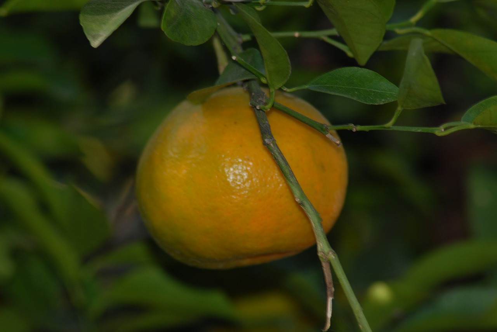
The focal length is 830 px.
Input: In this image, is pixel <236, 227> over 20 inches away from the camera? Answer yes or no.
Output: No.
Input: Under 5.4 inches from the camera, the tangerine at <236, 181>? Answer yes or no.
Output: No.
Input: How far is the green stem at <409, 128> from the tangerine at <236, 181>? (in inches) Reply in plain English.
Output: Straight-line distance, the green stem at <409, 128> to the tangerine at <236, 181>: 2.4 inches.
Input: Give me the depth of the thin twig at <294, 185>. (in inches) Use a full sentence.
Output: The thin twig at <294, 185> appears at a camera distance of 9.9 inches.
